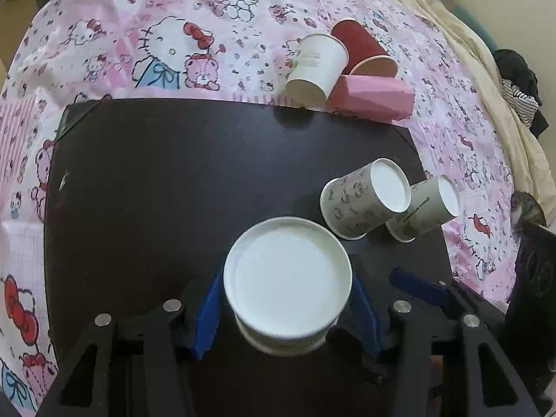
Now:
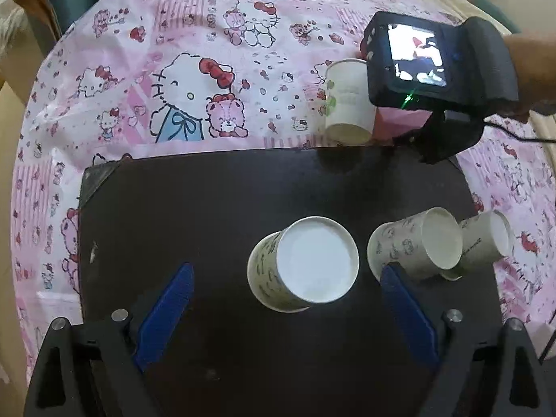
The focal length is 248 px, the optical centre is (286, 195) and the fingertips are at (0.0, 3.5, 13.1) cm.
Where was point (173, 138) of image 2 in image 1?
[152, 85]
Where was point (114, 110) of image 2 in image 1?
[102, 56]
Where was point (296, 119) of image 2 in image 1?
[263, 82]
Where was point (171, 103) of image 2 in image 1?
[154, 55]
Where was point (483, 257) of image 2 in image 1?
[432, 216]
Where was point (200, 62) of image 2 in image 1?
[184, 24]
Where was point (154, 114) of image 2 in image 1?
[137, 63]
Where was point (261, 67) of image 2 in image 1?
[238, 36]
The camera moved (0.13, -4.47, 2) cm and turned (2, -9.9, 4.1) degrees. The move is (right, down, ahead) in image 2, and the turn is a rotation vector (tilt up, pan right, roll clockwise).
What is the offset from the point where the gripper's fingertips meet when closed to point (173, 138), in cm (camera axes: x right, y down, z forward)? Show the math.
Match in image 1: (152, 85)
Lens distortion: too large to triangulate
Depth by eye ≈ 22.7 cm
Right of the camera ≈ -11.4 cm
Down from the camera ≈ -5.7 cm
Offset = (right, down, depth) - fingertips = (-11.4, -5.7, 22.7) - (0.0, 3.5, 13.1) = (-11.4, -9.2, 9.6) cm
Between the fingers? no
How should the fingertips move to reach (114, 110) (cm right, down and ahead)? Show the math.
Match in image 1: (102, 56)
Lens distortion: too large to triangulate
Depth by eye ≈ 20.8 cm
Right of the camera ≈ -18.5 cm
Down from the camera ≈ -9.1 cm
Offset = (right, down, depth) - fingertips = (-18.5, -9.1, 20.8) - (0.0, 3.5, 13.1) = (-18.5, -12.6, 7.7) cm
Between the fingers? no
